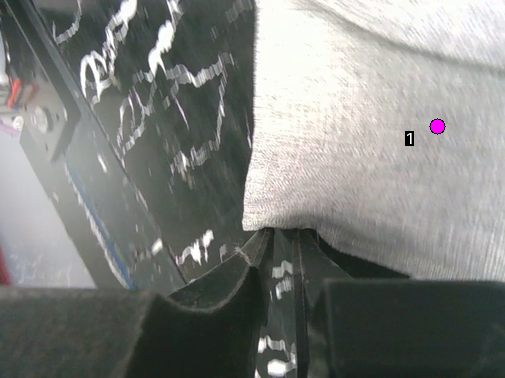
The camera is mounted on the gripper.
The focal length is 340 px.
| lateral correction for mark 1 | Right |
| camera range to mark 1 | 4.4 inches |
